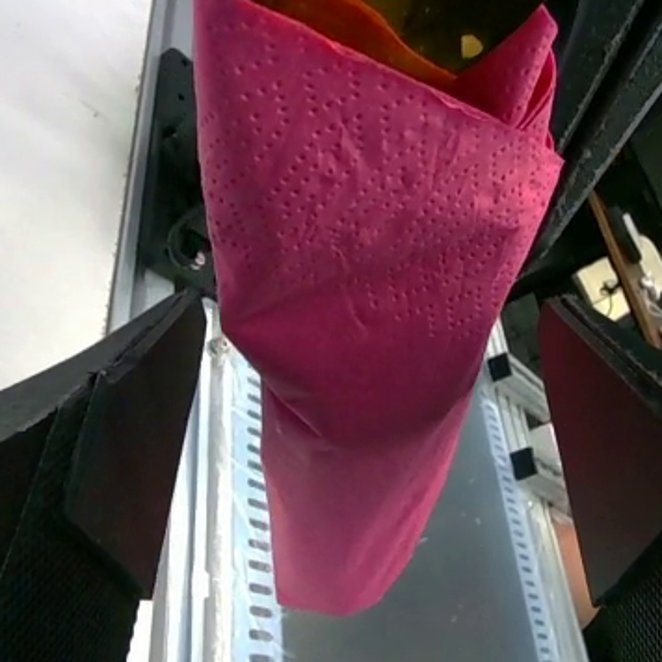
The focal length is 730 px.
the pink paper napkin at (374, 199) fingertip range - 2.2 in
